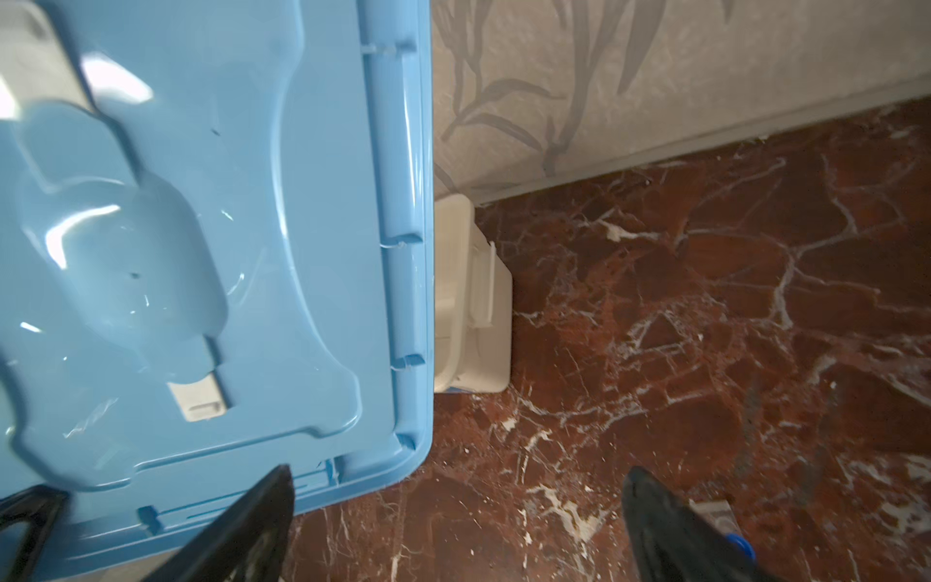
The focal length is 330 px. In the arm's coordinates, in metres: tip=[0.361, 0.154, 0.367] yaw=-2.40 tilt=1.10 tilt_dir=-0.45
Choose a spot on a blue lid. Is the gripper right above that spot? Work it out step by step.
Blue lid: at (218, 213)
Going straight down, the gripper lands at: (648, 484)
Gap right in the picture ≈ -0.070 m
Gap up in the picture ≈ 0.089 m
Picture right, in the arm's axes = (cos(yaw), sin(yaw)) = (cos(-2.40), sin(-2.40)) = (-0.737, -0.675)
Picture up, in the arm's axes = (-sin(yaw), cos(yaw)) = (0.675, -0.737)
Move = gap right · picture right + gap up · picture up = -0.070 · (-0.737, -0.675) + 0.089 · (0.675, -0.737) = (0.112, -0.018) m
Target = tip + move = (0.361, 0.154) + (0.112, -0.018) = (0.473, 0.136) m
Length of the move = √(0.112² + (-0.018)²) = 0.113 m
Lined up (within 0.02 m)? 0.113 ≥ 0.02, so no
